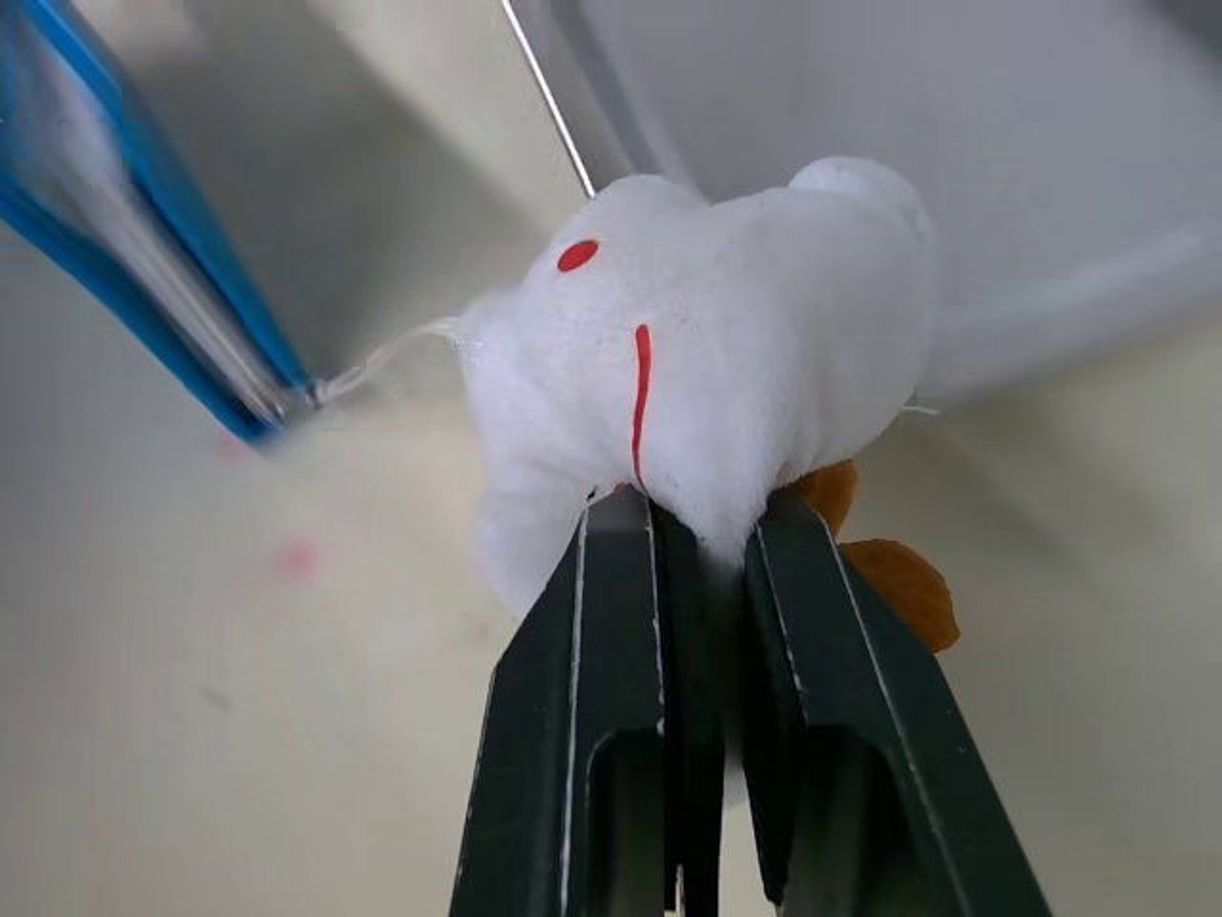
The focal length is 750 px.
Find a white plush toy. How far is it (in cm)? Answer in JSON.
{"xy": [716, 373], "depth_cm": 7.9}
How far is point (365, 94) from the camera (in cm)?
22.2
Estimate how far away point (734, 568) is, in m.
0.08
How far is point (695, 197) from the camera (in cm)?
10.5
